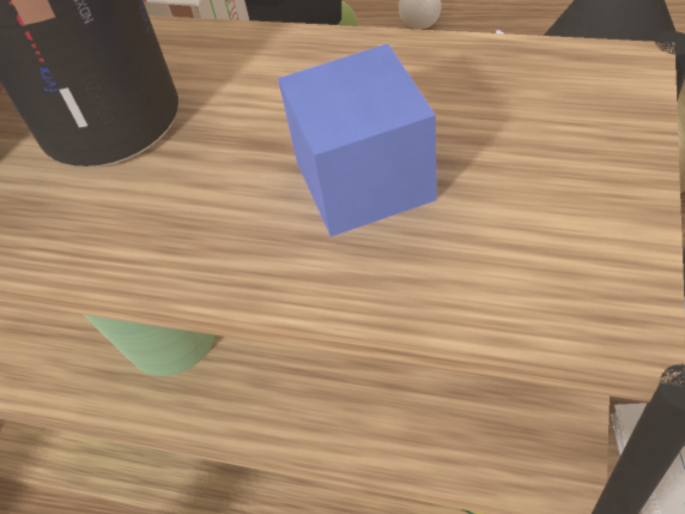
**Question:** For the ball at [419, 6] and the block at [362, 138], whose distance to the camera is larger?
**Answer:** The ball.

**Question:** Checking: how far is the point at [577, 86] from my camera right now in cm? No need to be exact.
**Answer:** 32 cm.

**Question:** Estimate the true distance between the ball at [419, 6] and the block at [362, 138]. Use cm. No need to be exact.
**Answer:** 61 cm.

